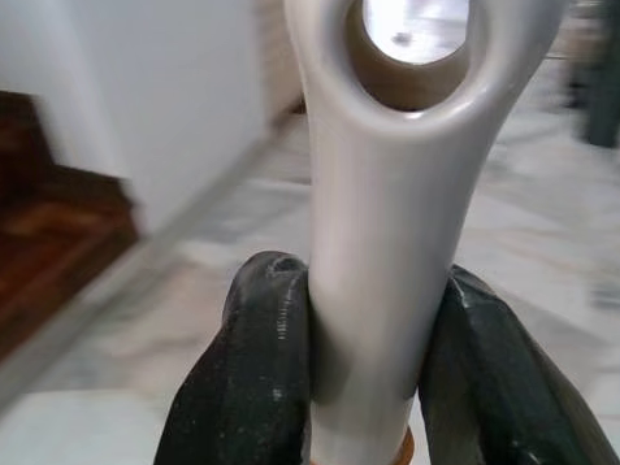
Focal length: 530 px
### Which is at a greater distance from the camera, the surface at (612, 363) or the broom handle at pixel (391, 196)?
The farther one is the surface at (612, 363).

